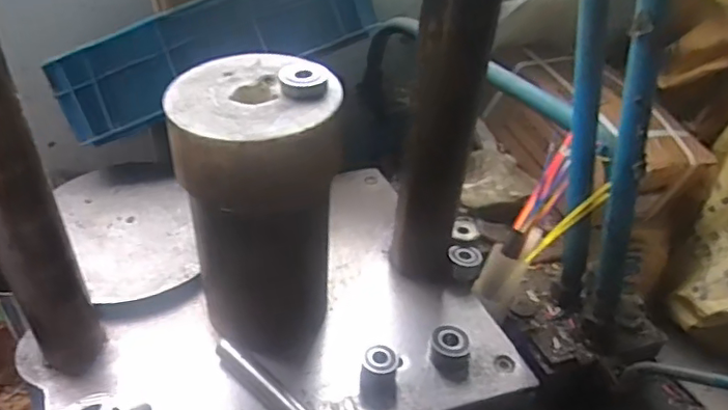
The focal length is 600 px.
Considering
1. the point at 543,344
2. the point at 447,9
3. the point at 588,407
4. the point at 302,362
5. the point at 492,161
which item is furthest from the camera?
the point at 492,161

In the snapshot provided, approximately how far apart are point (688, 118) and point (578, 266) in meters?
0.669

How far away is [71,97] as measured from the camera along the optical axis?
2.397 feet

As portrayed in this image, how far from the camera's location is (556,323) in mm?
776

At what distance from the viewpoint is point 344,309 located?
659 mm

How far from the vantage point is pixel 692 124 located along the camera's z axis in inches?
50.45

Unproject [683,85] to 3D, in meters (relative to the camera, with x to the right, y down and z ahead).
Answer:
(0.572, -0.215, 1.238)

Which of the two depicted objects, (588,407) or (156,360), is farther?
(588,407)

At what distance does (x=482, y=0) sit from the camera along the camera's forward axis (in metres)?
0.519

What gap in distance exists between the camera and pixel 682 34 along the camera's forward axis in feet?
3.859

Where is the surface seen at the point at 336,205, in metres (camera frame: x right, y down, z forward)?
(-0.040, 0.001, 0.790)

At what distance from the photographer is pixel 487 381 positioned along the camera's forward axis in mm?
597

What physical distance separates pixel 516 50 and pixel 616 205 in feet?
2.212

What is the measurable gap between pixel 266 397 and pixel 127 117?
43.1cm

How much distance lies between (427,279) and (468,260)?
50 millimetres

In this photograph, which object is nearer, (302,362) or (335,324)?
(302,362)

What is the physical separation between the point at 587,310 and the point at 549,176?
0.162 metres

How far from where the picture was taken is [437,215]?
0.646m

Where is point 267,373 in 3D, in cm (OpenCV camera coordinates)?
(-9.3, 16.0, 55.2)

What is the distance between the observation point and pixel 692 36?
45.61 inches

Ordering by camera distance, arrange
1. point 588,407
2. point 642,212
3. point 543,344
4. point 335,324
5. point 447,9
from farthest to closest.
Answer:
1. point 642,212
2. point 588,407
3. point 543,344
4. point 335,324
5. point 447,9

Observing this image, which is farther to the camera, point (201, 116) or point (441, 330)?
point (441, 330)

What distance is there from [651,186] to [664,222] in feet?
0.266
